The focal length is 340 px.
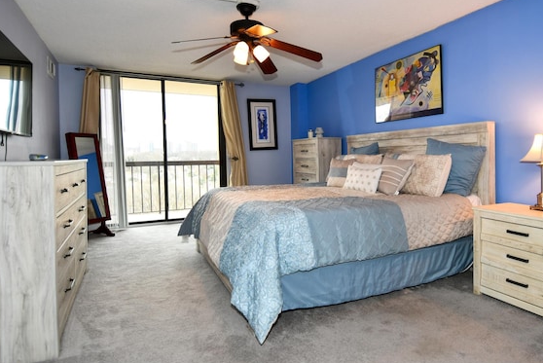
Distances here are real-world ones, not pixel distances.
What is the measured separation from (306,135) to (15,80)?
427cm

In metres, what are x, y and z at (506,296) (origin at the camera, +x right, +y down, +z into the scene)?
(1.61, 0.79, 2.28)

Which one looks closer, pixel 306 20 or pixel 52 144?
pixel 306 20

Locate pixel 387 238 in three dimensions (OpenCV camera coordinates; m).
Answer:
(0.80, 0.39, 2.32)

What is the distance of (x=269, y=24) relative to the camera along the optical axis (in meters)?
3.34

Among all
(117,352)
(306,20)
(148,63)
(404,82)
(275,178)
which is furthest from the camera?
(275,178)

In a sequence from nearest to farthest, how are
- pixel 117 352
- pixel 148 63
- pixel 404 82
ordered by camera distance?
pixel 117 352 → pixel 404 82 → pixel 148 63

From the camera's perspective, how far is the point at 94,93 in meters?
4.84

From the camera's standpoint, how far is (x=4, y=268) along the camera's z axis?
1732 mm

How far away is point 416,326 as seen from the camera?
2.02 meters

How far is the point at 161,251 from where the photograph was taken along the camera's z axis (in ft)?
12.7

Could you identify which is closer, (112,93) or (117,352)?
(117,352)

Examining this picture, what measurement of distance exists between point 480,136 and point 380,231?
4.75 ft

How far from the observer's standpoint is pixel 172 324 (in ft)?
7.14

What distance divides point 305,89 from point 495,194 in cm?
374

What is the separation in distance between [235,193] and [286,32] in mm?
1787

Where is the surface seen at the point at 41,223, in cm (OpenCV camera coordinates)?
(-118, 21, 181)

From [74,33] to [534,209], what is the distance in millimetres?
4426

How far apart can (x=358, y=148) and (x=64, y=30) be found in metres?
3.45

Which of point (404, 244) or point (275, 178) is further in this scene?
point (275, 178)

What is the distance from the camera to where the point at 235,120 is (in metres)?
5.59

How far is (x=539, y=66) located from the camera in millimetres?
2549

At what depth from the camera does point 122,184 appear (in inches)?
197
